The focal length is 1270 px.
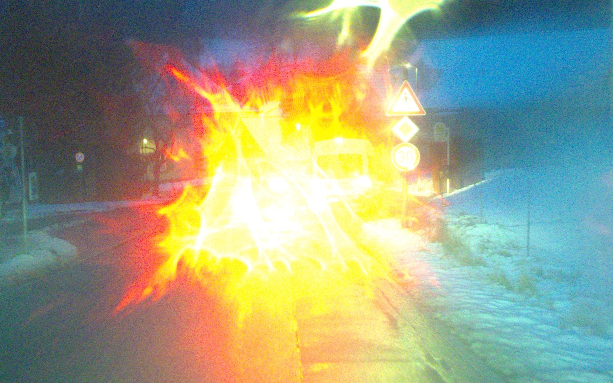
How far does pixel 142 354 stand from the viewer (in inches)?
417

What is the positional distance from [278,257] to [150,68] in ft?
138

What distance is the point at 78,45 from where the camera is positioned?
102 ft

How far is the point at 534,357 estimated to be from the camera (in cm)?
1040

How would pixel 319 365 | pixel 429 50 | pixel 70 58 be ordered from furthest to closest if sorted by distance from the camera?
1. pixel 70 58
2. pixel 429 50
3. pixel 319 365

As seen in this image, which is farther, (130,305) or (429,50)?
(429,50)

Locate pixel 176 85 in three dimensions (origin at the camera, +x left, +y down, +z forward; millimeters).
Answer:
(6547, -5264, 63440)

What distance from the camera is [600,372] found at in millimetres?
9927

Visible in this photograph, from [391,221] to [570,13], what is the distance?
18744 millimetres

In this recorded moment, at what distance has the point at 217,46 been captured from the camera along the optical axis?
2489 inches

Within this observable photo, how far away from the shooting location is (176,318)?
1332 cm

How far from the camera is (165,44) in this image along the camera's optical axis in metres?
59.4

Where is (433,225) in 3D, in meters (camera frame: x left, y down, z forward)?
(-2.65, 0.71, 26.53)

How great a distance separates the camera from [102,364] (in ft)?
34.1

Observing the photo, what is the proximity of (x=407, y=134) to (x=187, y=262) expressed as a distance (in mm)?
7168

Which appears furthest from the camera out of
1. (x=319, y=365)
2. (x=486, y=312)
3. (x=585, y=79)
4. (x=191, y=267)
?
(x=191, y=267)

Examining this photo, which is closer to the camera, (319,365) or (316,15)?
(319,365)

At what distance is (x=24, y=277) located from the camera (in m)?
20.0

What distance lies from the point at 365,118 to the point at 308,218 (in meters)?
5.69

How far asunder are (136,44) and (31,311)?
4811cm

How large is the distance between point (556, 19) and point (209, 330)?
525 centimetres

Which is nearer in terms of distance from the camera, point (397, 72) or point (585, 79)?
point (585, 79)

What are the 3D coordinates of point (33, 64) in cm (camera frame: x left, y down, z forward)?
(593, -275, 2745)
